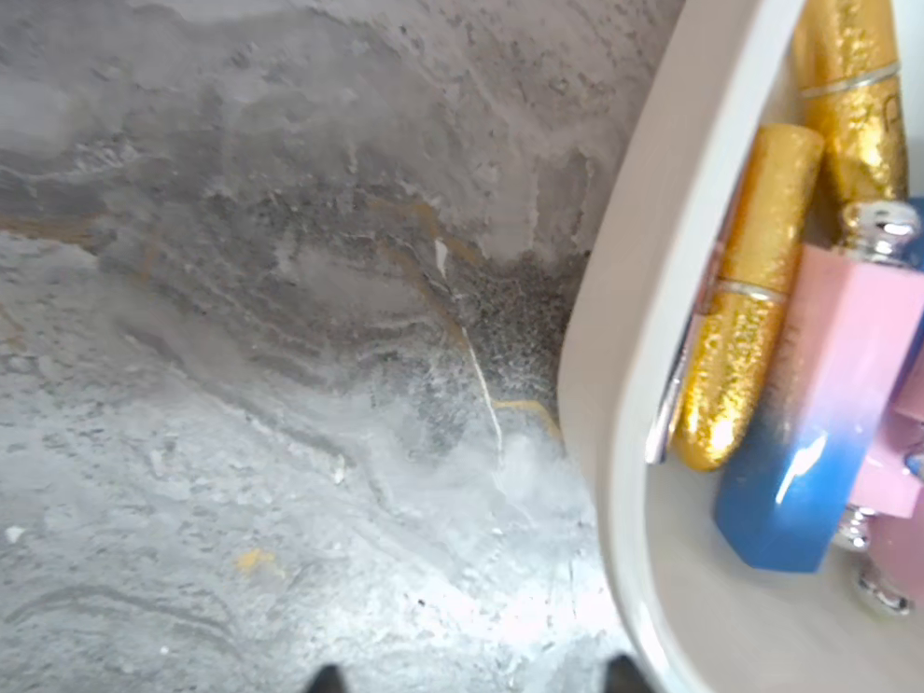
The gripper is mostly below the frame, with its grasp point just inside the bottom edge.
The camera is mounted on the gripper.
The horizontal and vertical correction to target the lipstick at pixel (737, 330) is 61 mm right and 22 mm up.
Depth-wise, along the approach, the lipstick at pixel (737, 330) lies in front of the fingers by 68 mm.
